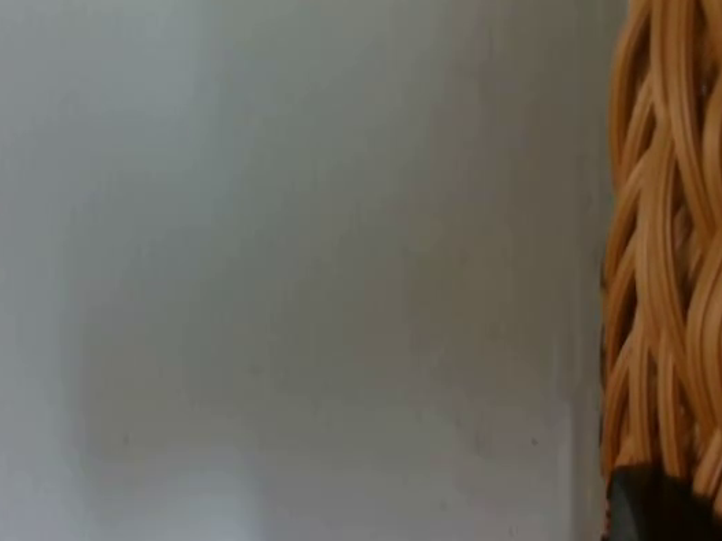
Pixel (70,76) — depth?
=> roughly 116 millimetres
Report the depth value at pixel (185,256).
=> roughly 125 millimetres
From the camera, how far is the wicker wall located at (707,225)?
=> roughly 98 millimetres
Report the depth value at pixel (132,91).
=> roughly 120 millimetres
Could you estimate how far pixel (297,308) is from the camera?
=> roughly 132 millimetres
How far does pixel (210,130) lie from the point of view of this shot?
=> roughly 125 millimetres
